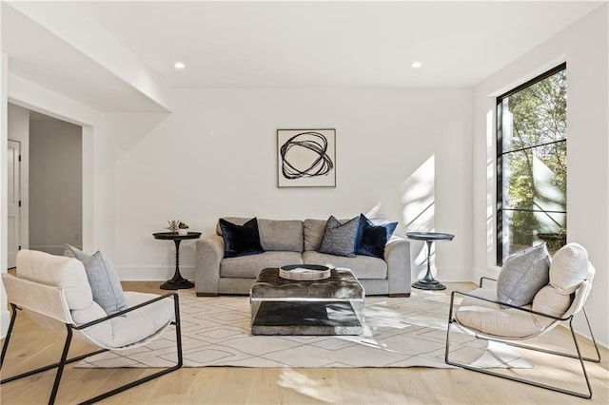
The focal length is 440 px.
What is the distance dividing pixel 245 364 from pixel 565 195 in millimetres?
3301

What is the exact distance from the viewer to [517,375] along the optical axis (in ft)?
9.16

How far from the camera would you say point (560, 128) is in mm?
4258

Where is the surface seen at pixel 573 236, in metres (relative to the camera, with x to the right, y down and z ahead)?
(2.35, 0.30, 3.84)

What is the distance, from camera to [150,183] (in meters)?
6.11

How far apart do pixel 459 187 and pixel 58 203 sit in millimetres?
6916

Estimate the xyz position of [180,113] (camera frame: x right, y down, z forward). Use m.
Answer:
(-1.72, -1.23, 6.08)

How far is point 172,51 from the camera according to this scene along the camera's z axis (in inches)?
179

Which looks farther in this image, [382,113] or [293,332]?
[382,113]

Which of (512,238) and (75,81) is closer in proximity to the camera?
(75,81)

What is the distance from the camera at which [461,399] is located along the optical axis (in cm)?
245

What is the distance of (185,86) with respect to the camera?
5961 millimetres

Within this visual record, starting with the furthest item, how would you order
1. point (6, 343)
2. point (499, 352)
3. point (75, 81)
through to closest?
1. point (75, 81)
2. point (499, 352)
3. point (6, 343)

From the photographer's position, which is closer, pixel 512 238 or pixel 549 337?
pixel 549 337

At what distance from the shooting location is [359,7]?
11.4 feet

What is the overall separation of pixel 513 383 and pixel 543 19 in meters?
2.99

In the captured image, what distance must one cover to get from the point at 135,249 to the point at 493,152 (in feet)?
16.3

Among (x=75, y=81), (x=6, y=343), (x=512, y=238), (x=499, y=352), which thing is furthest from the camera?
(x=512, y=238)

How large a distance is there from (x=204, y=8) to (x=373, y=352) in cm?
295

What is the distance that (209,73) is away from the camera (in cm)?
534

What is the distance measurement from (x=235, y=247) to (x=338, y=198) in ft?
5.49

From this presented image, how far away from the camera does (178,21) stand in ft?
12.3

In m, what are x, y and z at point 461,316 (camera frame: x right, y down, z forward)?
(1.06, 0.76, 2.94)
